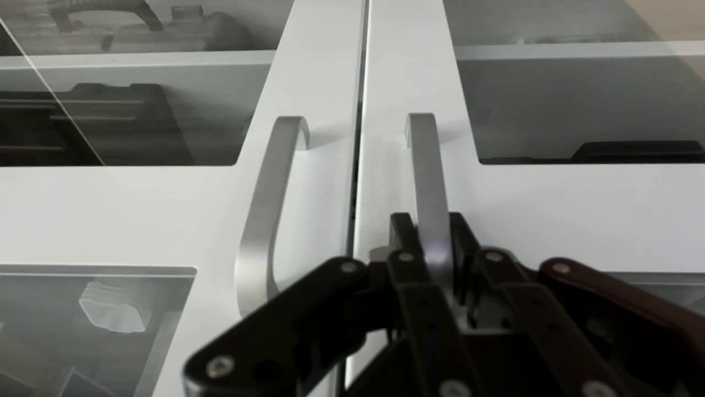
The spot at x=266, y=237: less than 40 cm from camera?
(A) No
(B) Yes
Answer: B
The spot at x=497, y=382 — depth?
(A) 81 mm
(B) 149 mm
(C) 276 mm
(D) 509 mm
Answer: A
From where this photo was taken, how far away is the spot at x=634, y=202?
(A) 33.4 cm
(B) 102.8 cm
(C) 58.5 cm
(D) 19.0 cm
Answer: D
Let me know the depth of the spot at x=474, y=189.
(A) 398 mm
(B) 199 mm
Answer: B
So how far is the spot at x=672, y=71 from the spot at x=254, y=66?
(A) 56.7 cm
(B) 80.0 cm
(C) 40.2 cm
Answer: C
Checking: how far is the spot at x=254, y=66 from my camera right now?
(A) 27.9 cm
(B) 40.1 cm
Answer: B
